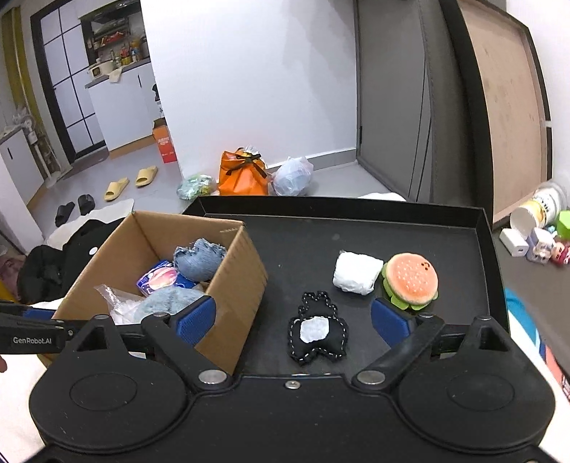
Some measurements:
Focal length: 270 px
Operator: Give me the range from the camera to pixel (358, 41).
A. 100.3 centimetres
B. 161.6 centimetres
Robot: A. 100.3 centimetres
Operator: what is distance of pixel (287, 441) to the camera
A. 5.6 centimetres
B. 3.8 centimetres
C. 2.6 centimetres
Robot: B. 3.8 centimetres
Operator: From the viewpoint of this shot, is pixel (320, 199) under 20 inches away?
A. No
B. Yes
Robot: B. Yes
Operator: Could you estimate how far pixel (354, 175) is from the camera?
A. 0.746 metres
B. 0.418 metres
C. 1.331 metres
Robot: C. 1.331 metres
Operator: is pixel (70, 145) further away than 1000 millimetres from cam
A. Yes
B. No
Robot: A. Yes
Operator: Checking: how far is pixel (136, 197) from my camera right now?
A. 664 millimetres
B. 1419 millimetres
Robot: B. 1419 millimetres
